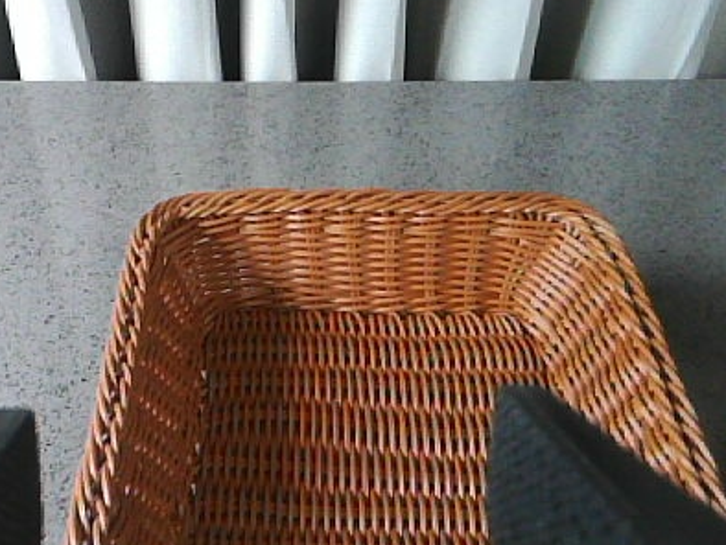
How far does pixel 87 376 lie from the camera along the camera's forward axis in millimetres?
462

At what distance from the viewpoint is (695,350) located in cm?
50.1

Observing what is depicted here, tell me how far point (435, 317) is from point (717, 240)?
19.6 centimetres

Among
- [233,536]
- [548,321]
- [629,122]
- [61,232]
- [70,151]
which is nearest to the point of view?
[233,536]

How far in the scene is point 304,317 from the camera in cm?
48.5

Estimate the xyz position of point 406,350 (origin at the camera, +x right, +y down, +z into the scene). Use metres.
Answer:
(0.022, 0.040, 0.471)

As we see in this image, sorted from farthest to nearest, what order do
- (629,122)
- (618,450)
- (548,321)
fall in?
(629,122) > (548,321) > (618,450)

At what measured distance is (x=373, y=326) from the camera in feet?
1.575

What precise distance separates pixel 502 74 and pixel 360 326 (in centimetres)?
29.2

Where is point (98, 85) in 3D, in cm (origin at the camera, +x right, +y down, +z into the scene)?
(-19.7, -13.9, 65.5)

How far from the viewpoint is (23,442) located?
0.101 meters

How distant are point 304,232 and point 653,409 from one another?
18.6 centimetres

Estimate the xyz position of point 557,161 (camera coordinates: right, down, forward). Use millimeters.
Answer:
(130, -75, 616)

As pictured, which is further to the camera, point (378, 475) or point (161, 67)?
point (161, 67)

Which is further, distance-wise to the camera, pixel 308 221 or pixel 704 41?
pixel 704 41

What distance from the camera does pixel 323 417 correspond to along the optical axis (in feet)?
1.439

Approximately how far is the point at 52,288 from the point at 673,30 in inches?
18.35

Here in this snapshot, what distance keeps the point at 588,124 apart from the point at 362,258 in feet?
0.828

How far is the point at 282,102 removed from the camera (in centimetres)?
65.1

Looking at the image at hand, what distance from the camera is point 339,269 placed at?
479mm

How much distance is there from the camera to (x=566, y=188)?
596 millimetres

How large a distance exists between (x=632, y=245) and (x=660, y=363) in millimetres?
169

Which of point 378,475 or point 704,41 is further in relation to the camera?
point 704,41
